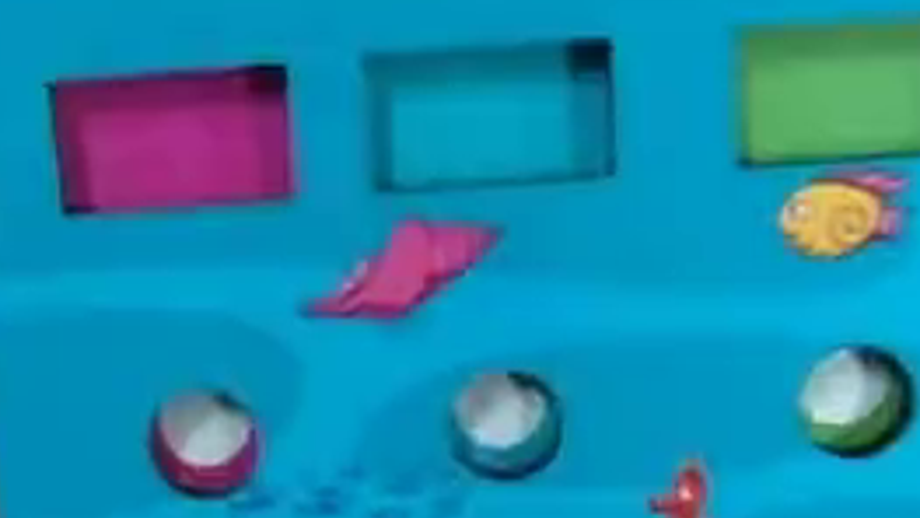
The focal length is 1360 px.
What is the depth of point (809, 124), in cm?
14.6
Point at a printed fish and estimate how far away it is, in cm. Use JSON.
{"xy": [837, 211], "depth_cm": 14.6}
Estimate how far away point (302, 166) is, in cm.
14.5
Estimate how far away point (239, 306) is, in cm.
14.9
